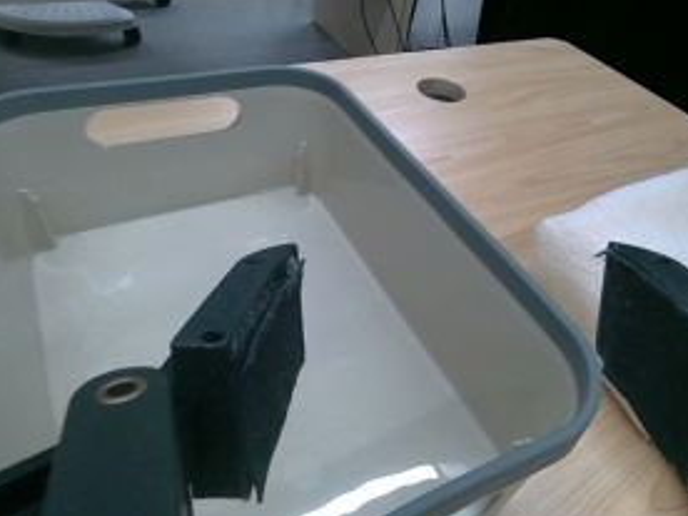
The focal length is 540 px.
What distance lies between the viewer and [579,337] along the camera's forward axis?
7.61 inches

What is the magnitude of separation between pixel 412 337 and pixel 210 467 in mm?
229

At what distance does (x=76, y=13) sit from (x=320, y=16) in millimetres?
828

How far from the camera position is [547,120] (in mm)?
503

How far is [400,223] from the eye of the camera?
28.9cm

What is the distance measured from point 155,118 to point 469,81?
307mm

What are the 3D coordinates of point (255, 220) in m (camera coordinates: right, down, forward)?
(-0.056, -0.024, 0.356)

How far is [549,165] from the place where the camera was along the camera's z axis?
17.49 inches

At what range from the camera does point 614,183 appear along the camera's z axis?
435 millimetres

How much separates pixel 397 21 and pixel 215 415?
175.2cm

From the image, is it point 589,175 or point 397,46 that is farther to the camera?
point 397,46

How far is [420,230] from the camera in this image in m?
0.272

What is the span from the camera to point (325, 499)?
233 mm

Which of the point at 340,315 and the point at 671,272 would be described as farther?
the point at 340,315

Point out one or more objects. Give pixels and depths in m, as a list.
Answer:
- grey-rimmed tub [277,215]: 0.362 m

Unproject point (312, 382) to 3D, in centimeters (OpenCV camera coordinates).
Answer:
(-1.5, 6.2, 27.3)

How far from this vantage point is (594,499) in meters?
0.240

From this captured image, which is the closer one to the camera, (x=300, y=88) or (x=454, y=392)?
(x=454, y=392)
